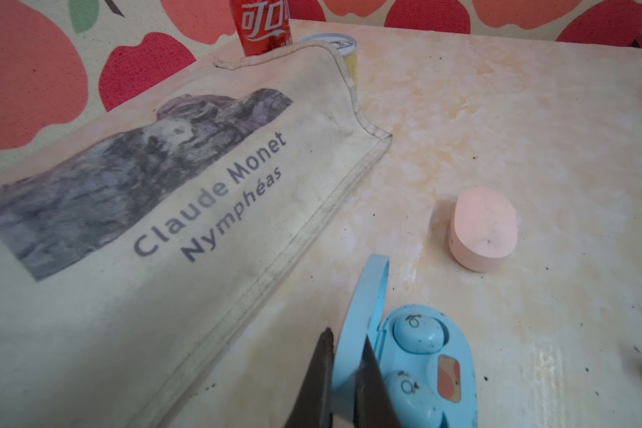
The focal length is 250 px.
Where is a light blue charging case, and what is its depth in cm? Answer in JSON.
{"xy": [445, 397], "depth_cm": 8.5}
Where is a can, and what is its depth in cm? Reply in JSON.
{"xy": [257, 1], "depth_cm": 27.4}
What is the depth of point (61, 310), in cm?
10.4
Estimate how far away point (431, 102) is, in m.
0.32
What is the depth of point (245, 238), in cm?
16.0
